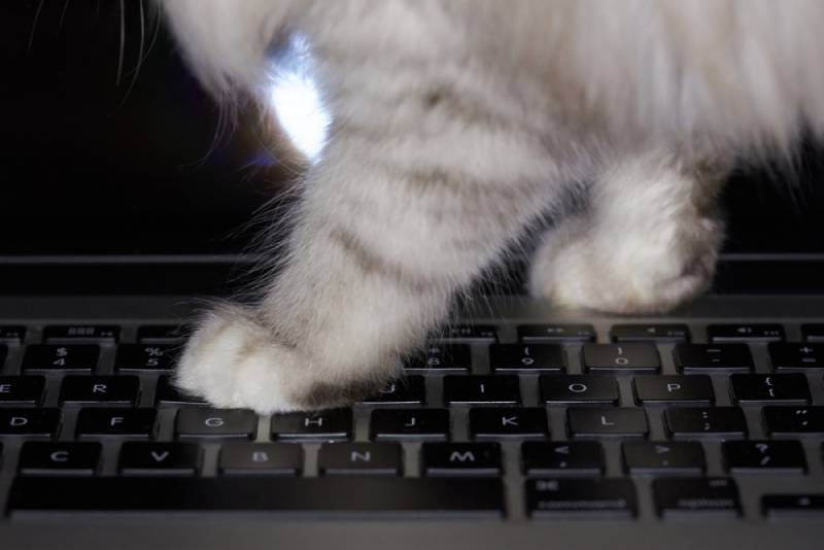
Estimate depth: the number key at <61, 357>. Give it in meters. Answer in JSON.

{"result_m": 0.325}

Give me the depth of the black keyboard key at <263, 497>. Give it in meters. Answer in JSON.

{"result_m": 0.298}

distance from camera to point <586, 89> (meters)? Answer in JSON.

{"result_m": 0.322}

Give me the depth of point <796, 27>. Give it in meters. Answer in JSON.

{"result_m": 0.321}

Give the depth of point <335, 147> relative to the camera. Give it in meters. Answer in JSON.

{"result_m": 0.331}

